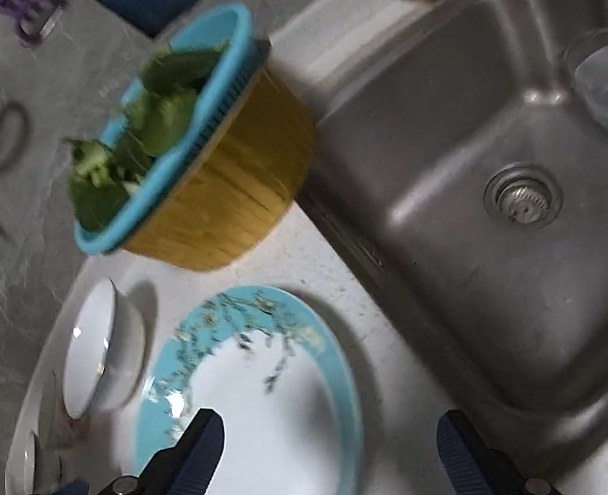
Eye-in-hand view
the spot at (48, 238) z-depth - 44.0 cm
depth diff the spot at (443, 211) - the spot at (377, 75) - 8.7 cm
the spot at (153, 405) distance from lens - 25.0 cm
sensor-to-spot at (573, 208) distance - 37.0 cm
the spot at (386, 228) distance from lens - 50.1 cm
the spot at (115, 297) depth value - 32.7 cm
